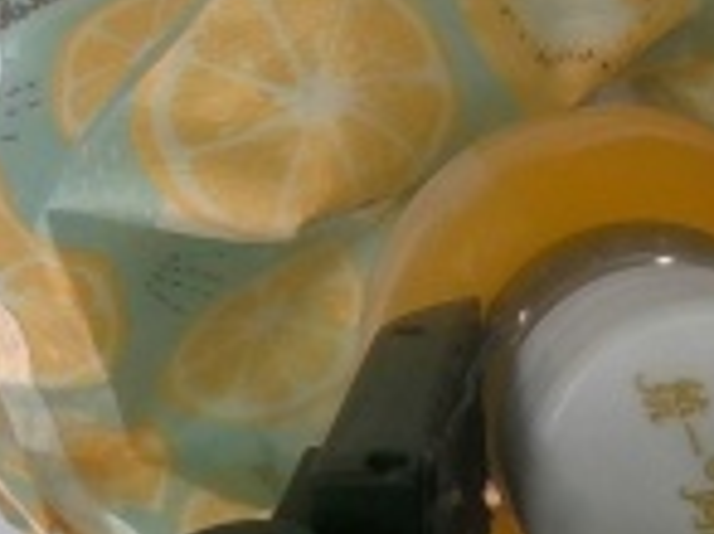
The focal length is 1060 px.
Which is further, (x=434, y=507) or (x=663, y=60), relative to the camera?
(x=663, y=60)

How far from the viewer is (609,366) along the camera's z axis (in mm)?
85

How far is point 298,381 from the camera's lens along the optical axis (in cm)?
24.2

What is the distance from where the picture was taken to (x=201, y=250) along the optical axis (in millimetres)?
197

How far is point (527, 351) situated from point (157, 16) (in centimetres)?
10.3

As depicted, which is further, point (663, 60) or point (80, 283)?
point (663, 60)

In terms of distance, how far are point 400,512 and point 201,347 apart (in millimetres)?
153

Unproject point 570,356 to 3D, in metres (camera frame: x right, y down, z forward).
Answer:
(0.018, 0.007, 0.086)

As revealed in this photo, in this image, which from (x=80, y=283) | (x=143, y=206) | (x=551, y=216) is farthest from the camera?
(x=80, y=283)

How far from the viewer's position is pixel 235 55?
0.16m

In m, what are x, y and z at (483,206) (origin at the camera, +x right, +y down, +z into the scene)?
(0.016, -0.007, 0.128)

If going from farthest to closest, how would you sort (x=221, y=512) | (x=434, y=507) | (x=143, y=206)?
(x=221, y=512) > (x=143, y=206) > (x=434, y=507)

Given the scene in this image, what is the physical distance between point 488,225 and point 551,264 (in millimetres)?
15

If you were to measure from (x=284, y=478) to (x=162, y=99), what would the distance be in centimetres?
10.3

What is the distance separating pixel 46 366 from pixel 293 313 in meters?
0.06

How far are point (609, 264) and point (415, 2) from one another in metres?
0.08

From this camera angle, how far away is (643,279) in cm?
9.0

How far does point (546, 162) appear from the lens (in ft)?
0.41

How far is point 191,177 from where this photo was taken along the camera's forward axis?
6.19 inches

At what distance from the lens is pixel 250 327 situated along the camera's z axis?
0.23m

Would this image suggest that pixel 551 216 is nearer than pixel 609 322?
No

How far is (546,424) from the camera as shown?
3.40 inches

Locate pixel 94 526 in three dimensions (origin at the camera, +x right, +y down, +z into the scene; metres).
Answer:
(-0.052, 0.053, 0.222)
